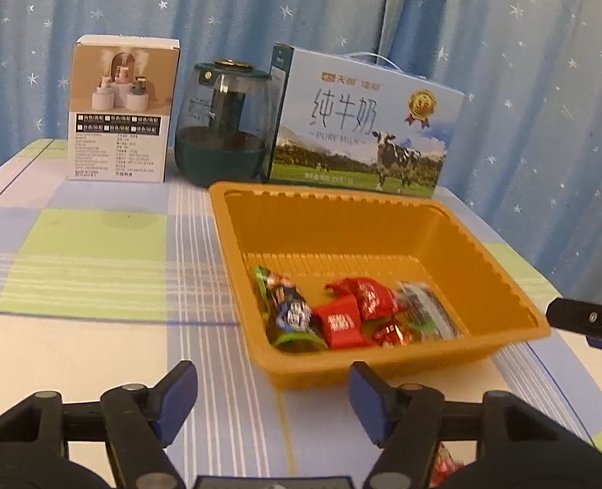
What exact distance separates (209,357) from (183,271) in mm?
105

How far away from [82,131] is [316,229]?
31.8 centimetres

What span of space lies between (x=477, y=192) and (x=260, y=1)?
0.613 m

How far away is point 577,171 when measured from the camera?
781 mm

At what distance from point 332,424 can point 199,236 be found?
245 millimetres

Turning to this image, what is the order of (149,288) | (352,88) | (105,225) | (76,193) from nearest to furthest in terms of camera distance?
(149,288) → (105,225) → (76,193) → (352,88)

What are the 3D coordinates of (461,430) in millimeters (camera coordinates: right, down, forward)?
(40, 44, 84)

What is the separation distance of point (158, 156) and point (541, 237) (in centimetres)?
86.6

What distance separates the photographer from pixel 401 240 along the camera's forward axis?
1.471 feet

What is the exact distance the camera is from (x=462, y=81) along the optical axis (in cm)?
72.1

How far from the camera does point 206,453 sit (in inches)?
8.31

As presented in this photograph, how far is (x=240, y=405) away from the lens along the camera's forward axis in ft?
0.818

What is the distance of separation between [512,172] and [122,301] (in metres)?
0.837

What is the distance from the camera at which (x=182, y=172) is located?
51.5 centimetres

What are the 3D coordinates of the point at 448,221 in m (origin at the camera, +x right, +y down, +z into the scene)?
(0.168, -0.028, 0.432)

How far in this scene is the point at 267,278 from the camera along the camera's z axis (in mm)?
336

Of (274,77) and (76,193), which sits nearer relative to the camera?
(76,193)

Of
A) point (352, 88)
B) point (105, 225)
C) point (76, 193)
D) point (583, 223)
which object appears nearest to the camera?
point (105, 225)

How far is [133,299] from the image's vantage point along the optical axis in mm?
308

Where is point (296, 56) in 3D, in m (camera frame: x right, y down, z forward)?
(-0.003, -0.241, 0.470)

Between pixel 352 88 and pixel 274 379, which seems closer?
pixel 274 379

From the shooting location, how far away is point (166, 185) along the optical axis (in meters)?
0.503
